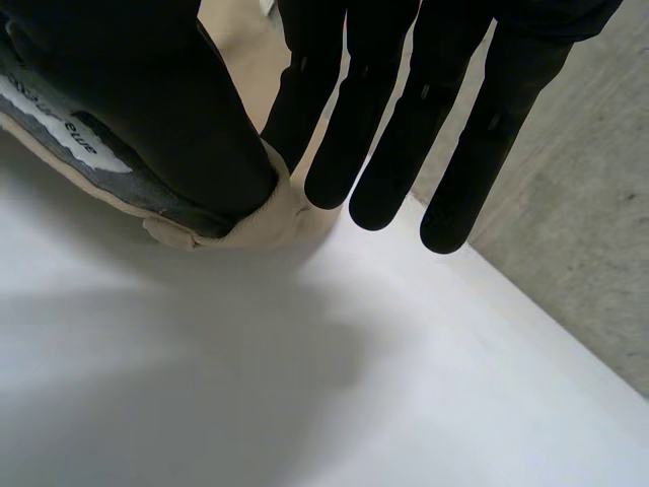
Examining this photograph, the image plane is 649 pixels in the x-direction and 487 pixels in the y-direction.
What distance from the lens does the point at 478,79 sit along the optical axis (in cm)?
52.3

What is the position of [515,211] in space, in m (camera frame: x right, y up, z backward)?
(0.241, 0.035, -0.492)

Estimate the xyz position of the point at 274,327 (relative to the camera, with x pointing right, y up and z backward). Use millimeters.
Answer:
(-18, -34, -154)

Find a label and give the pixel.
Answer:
(60, 118)

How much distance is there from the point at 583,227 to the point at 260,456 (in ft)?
1.533

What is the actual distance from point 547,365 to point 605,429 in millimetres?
51

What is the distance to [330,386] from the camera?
14.4 centimetres

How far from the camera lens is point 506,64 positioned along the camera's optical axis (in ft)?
0.356

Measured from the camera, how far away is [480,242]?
0.518 meters

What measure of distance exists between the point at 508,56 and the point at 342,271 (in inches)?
5.49

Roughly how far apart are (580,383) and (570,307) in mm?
161

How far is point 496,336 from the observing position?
28.8 centimetres

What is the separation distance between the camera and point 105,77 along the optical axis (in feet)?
0.211

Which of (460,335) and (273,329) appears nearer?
(273,329)

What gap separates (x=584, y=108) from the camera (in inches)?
17.74

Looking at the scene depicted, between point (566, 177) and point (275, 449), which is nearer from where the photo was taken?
point (275, 449)

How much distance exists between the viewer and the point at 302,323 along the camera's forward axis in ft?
0.544

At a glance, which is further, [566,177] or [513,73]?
[566,177]
